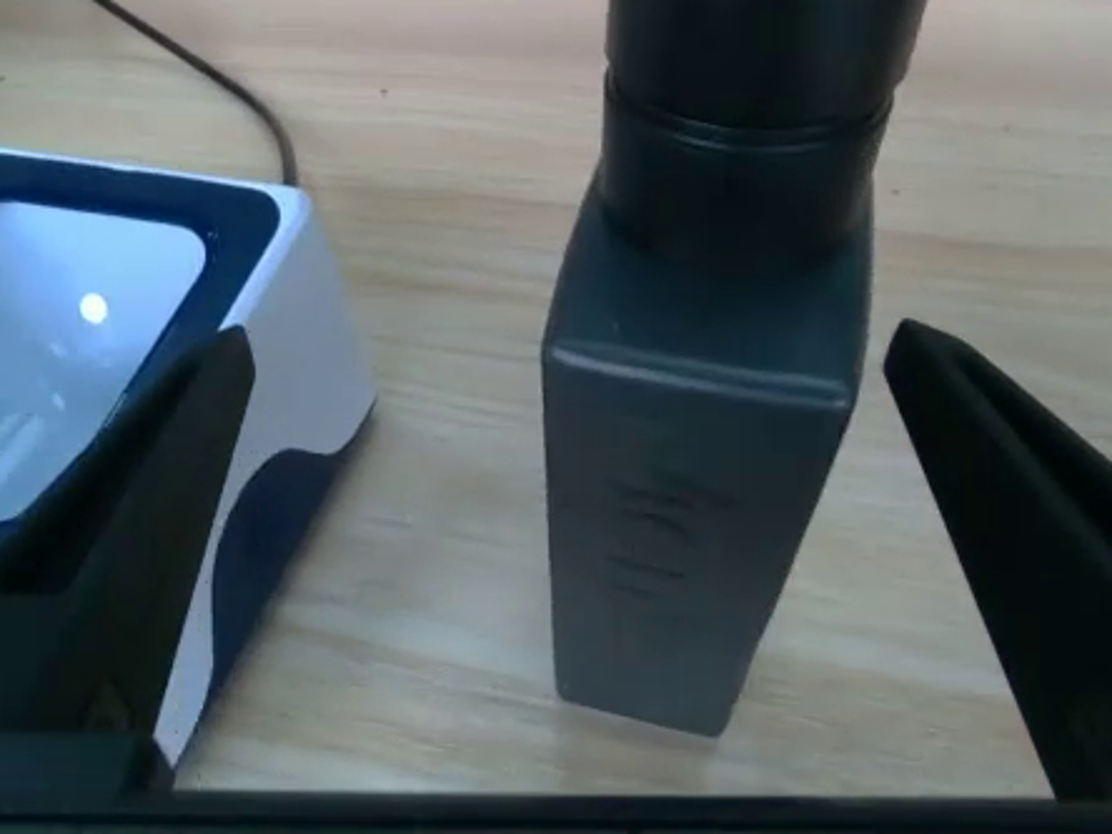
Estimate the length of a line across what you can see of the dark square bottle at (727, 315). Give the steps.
Real span ≈ 3.4 cm
Edge pixels: (558, 283), (865, 342)
Span in pixels = sqrt((865 - 558)^2 + (342 - 283)^2) = 313 px
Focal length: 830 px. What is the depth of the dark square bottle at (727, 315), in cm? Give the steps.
Depth = focal length * real span / span in pixels = 830 * 3.4 / 313 = 9.0 cm
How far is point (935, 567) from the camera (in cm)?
18.5
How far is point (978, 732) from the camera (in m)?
0.161
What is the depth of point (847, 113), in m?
0.079
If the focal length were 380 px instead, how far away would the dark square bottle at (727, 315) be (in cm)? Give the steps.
Depth = focal length * real span / span in pixels = 380 * 3.4 / 313 = 4.1 cm
